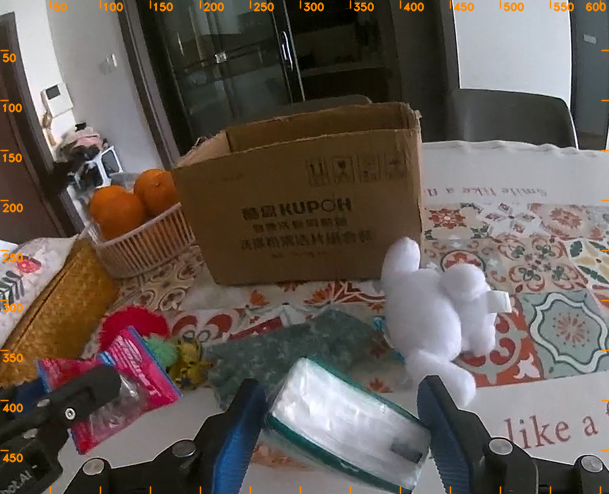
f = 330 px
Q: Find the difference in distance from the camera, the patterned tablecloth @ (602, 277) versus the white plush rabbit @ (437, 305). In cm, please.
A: About 3.7 centimetres.
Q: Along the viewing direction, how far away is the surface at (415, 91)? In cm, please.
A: About 149.8 centimetres.
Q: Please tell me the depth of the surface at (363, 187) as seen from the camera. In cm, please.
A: About 27.0 centimetres.
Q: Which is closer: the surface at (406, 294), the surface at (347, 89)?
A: The surface at (406, 294).
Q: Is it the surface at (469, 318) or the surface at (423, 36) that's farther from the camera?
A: The surface at (423, 36).
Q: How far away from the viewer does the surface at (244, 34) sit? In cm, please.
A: About 136.4 centimetres.
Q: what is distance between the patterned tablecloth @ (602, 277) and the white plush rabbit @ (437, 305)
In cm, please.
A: About 23.7 centimetres.
